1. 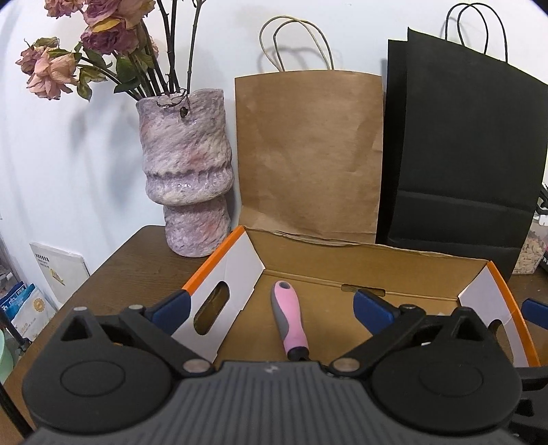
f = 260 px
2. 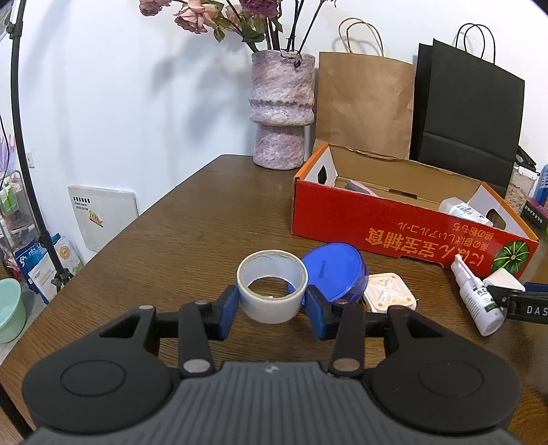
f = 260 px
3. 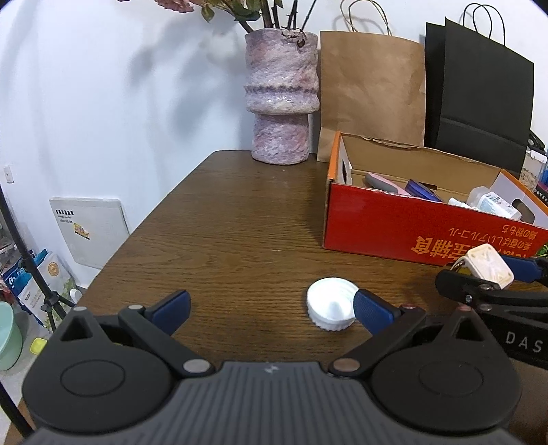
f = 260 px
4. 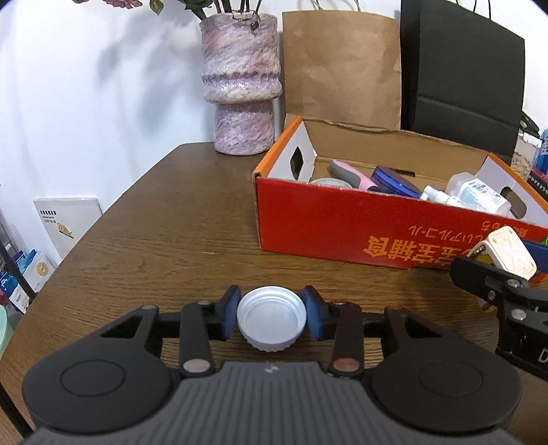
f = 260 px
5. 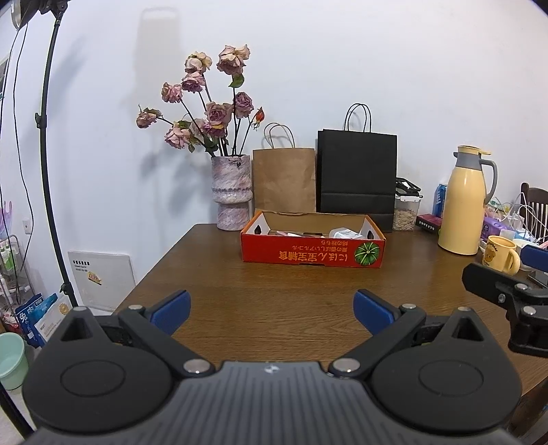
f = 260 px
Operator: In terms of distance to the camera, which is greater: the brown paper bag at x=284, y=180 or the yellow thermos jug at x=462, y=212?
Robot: The brown paper bag.
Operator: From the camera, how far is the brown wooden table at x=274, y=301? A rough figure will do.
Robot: 43 cm.
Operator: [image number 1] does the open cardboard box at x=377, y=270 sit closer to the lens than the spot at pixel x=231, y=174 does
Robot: Yes.
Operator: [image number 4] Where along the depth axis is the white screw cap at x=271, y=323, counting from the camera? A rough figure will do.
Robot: 12 cm.
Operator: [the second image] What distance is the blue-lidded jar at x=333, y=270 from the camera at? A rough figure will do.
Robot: 19 cm.
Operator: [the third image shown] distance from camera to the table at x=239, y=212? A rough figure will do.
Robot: 30 cm.
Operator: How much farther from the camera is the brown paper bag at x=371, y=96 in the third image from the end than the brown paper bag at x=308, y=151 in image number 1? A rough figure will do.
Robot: 7 cm.
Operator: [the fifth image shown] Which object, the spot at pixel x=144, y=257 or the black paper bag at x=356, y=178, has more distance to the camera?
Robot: The spot at pixel x=144, y=257.
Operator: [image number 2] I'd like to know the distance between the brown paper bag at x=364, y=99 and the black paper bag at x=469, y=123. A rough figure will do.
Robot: 22 cm.
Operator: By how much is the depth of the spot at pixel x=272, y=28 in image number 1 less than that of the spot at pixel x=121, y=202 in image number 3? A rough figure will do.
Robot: 38 cm.
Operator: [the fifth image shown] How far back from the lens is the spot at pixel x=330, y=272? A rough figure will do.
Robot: 53 cm.
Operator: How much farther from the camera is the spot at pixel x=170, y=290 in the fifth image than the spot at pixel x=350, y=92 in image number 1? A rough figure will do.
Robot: 18 cm.
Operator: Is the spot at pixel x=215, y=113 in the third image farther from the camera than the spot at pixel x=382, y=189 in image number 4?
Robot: Yes.
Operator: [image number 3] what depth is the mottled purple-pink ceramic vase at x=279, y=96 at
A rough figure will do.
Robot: 36 cm.
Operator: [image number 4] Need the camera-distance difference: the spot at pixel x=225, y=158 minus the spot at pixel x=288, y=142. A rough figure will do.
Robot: 14 cm.
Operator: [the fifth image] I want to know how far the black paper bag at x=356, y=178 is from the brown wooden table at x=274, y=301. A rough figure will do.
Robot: 50 cm.
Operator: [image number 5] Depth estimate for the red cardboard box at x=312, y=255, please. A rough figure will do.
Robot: 55 cm.
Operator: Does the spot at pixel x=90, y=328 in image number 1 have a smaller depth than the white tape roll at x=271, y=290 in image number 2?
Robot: Yes.
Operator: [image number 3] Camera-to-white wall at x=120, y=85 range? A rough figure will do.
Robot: 48 cm.
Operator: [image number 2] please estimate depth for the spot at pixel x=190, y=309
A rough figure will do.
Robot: 10 cm.
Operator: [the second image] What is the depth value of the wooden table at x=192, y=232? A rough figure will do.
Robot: 29 cm.
